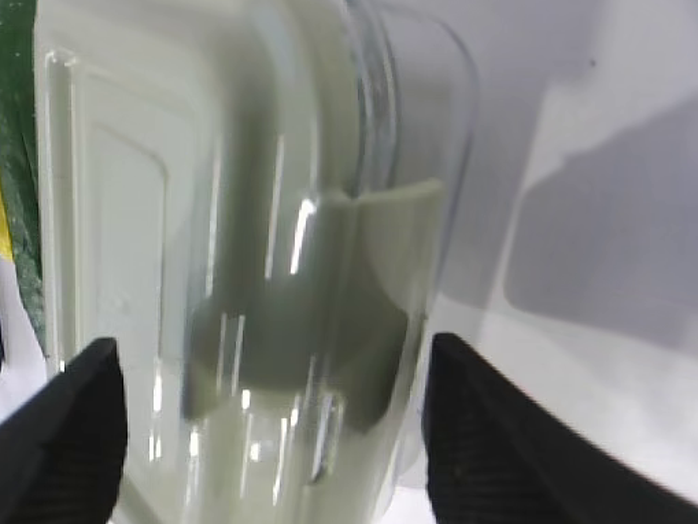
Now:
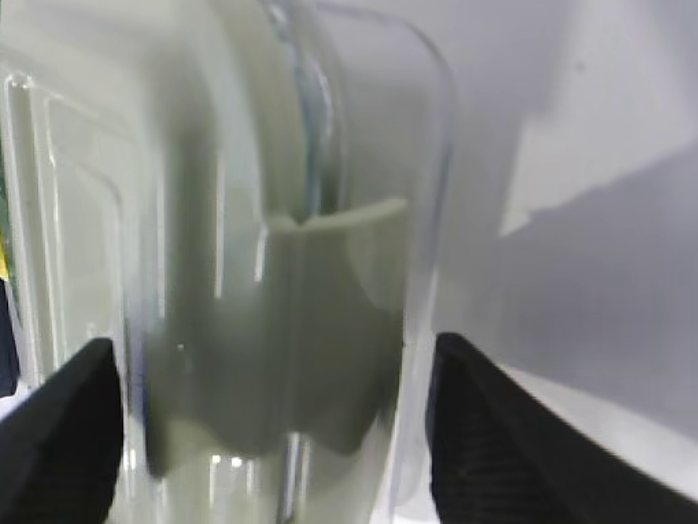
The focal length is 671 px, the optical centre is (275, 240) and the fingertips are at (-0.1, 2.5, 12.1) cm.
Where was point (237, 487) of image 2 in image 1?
[272, 444]
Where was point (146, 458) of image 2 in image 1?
[180, 421]
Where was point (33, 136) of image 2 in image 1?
[72, 112]
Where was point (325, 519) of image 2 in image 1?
[347, 476]
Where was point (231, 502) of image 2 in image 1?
[264, 457]
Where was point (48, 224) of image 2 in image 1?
[81, 198]
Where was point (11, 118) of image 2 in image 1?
[49, 94]
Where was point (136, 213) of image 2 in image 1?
[188, 187]
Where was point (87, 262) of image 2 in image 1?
[122, 236]
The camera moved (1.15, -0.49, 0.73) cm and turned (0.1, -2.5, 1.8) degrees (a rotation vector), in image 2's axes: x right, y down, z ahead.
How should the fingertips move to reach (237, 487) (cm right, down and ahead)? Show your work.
Match in image 1: (272, 444)
Lens distortion: small
Corrected for the turn = (272, 444) rotated by (-0.1, 2.5, -1.8) degrees = (308, 445)
Shift in x = 308 - 237 = 71 px
Pixels from centre = 308 - 275 = 33 px
Depth = (focal length · move right - pixels from centre · move ahead) / shift = (671 · 1.15 - 33 · 0.73) / 71 = (771.65 - 24.09) / 71 = 747.56 / 71 = 10.5 cm
Right of the camera = (x - centre x) · depth / focal length = (237 - 275) · 10.5 / 671 = -0.6 cm
Down from the camera = (y - centre y) · depth / focal length = (487 - 240) · 10.5 / 671 = 3.9 cm
Offset = (right, down, depth) - fingertips = (-0.6, 3.9, 10.5) - (-0.1, 2.5, 12.1) = (-0.5, 1.4, -1.6) cm
Between the fingers? yes
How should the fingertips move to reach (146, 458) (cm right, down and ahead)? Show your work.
Match in image 1: (180, 421)
Lens distortion: small
Corrected for the turn = (180, 421) rotated by (-0.1, 2.5, -1.8) degrees = (215, 424)
Shift in x = 215 - 146 = 69 px
Pixels from centre = 215 - 275 = -60 px
Depth = (focal length · move right - pixels from centre · move ahead) / shift = (671 · 1.15 - (-60) · 0.73) / 69 = (771.65 - (-43.8)) / 69 = 815.45 / 69 = 11.8 cm
Right of the camera = (x - centre x) · depth / focal length = (146 - 275) · 11.8 / 671 = -2.3 cm
Down from the camera = (y - centre y) · depth / focal length = (458 - 240) · 11.8 / 671 = 3.8 cm
Offset = (right, down, depth) - fingertips = (-2.3, 3.8, 11.8) - (-0.1, 2.5, 12.1) = (-2.2, 1.3, -0.3) cm
Between the fingers? maybe
